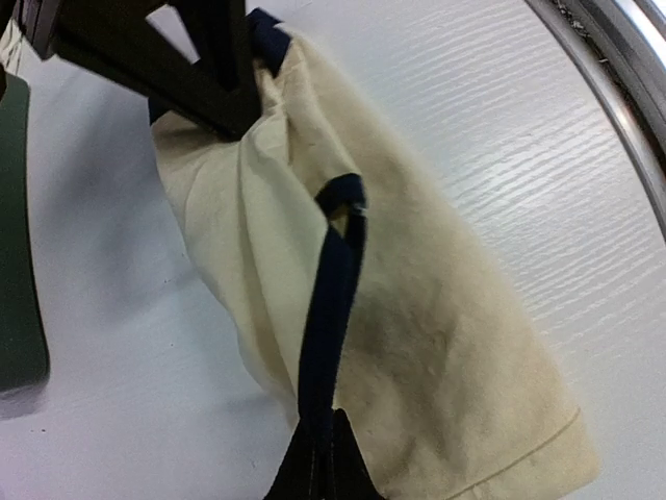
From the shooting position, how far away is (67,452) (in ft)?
0.613

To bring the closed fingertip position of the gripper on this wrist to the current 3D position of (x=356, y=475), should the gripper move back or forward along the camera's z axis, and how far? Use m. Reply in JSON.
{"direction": "back", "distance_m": 0.031}

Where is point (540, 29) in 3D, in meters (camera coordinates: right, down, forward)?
(0.084, -0.082, 0.101)

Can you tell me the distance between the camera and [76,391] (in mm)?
179

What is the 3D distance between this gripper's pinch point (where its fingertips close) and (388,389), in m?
0.027

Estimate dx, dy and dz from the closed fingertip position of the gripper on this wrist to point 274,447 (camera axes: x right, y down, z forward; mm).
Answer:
(-20, 30, 35)

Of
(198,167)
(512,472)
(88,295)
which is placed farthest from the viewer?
(88,295)

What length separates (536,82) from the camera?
102 mm

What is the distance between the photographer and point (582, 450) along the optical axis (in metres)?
0.085

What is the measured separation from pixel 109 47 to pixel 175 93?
0.029 meters

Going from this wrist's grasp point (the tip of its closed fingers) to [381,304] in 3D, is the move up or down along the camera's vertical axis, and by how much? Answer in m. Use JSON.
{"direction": "up", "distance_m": 0.034}

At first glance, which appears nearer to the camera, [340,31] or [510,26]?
[510,26]

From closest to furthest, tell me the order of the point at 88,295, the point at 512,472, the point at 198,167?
the point at 512,472
the point at 198,167
the point at 88,295

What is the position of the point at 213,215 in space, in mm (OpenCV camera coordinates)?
(-38, -10, 119)

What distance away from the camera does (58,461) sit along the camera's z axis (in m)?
0.193

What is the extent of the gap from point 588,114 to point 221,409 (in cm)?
18.6

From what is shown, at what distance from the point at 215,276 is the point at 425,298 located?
0.222 ft

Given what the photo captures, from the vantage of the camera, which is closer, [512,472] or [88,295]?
[512,472]

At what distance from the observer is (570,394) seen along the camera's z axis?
92 millimetres

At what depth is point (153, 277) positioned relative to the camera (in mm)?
155

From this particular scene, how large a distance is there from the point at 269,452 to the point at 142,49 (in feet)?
0.498

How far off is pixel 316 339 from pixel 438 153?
0.073m

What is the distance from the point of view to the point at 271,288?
0.102 metres

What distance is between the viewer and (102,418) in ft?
0.554

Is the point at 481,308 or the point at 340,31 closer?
the point at 481,308

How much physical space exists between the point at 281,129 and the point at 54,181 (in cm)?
19.4

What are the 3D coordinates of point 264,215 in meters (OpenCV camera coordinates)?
(-0.018, -0.009, 0.110)
